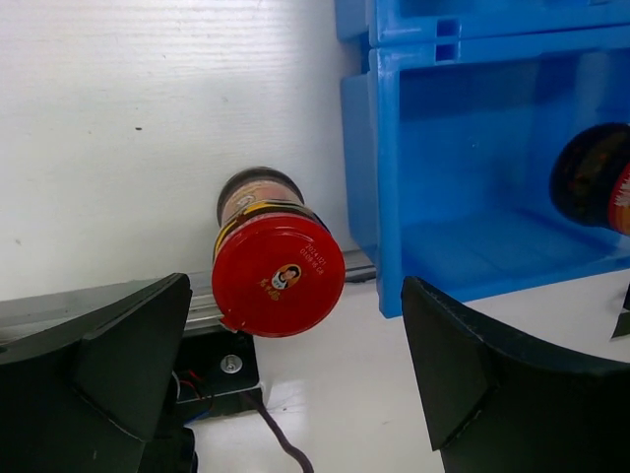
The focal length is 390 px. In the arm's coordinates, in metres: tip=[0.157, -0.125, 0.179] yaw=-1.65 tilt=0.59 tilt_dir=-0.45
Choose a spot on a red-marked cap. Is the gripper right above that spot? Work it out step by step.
Red-marked cap: pixel (279, 273)
Spot straight below the gripper: (279, 251)
Error right in the image: about 0.000 m
Error up in the image: about -0.012 m
Image right, in the arm's axes = (cos(yaw), sin(yaw)) = (cos(-1.65), sin(-1.65)) = (-0.079, -0.997)
Image up, in the arm's axes = (-sin(yaw), cos(yaw)) = (0.997, -0.079)
Move = error right * image right + error up * image up = 0.000 * (-0.079, -0.997) + (-0.012) * (0.997, -0.079) = (-0.012, 0.001) m
New position = tip + move = (0.157, -0.125) + (-0.012, 0.001) = (0.145, -0.124) m
Distance to move = sqrt((-0.012)^2 + 0.001^2) = 0.012 m
Lined up (within 0.02 m)? 0.012 < 0.02, so yes
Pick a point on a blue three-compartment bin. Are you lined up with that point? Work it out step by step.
Blue three-compartment bin: pixel (458, 128)
Spot straight below the gripper: (279, 251)
Error right in the image: about 0.170 m
Error up in the image: about 0.046 m
Image right, in the arm's axes = (cos(yaw), sin(yaw)) = (cos(-1.65), sin(-1.65)) = (-0.079, -0.997)
Image up, in the arm's axes = (-sin(yaw), cos(yaw)) = (0.997, -0.079)
Move = error right * image right + error up * image up = 0.170 * (-0.079, -0.997) + 0.046 * (0.997, -0.079) = (0.032, -0.173) m
New position = tip + move = (0.157, -0.125) + (0.032, -0.173) = (0.189, -0.298) m
Distance to move = sqrt(0.032^2 + (-0.173)^2) = 0.176 m
Lined up (within 0.02 m)? 0.176 >= 0.02, so no
